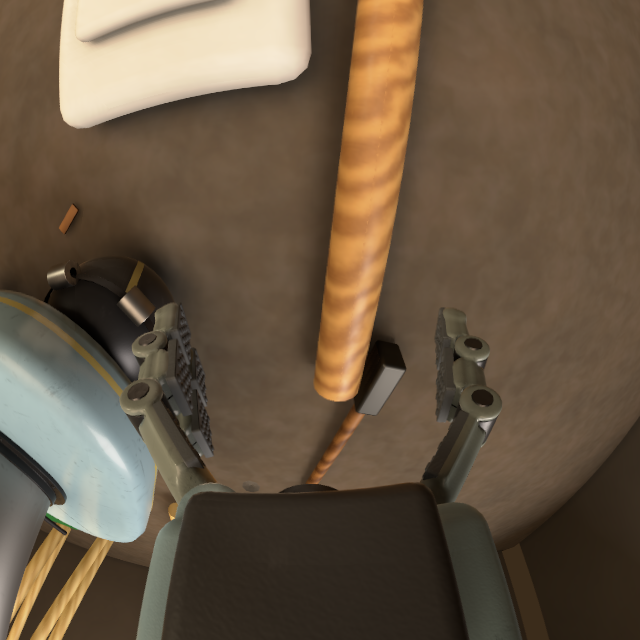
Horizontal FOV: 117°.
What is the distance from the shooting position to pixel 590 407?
63.6 cm

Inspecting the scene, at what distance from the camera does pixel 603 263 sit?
1.333 feet

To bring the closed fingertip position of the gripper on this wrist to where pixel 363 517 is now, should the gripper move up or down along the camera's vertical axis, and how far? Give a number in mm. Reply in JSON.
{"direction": "down", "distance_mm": 16}

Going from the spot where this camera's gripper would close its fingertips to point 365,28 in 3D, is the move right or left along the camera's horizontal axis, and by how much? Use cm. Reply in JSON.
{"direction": "right", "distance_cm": 4.7}

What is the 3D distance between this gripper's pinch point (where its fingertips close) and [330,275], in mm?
222

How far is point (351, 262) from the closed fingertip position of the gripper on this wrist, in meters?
0.203

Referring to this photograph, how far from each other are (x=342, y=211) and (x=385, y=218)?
0.046 meters

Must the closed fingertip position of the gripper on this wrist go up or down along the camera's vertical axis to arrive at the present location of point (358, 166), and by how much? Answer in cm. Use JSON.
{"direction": "up", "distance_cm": 15.8}

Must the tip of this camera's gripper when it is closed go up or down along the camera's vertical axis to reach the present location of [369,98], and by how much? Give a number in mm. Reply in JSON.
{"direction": "up", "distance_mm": 217}

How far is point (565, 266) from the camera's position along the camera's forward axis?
41.1 centimetres

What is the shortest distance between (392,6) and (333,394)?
0.479 m

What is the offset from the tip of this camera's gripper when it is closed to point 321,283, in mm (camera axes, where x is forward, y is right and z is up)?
(273, 5, 55)

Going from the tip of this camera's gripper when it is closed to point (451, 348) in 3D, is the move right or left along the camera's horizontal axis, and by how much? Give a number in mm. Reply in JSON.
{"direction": "right", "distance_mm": 54}

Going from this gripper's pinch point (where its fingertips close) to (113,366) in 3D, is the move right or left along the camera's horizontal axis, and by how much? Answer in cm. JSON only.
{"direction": "left", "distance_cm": 19.2}

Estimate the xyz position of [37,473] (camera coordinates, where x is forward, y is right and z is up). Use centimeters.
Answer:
(23.5, -34.3, -18.6)

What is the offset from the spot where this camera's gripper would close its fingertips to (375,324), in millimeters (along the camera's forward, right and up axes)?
(311, 85, -1)

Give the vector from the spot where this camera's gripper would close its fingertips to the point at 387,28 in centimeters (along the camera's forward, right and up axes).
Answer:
(5.5, 6.7, 28.4)

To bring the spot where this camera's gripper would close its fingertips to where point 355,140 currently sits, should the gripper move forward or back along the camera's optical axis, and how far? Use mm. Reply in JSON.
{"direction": "forward", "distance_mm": 126}

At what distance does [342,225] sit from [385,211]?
0.048m

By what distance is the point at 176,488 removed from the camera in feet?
0.200
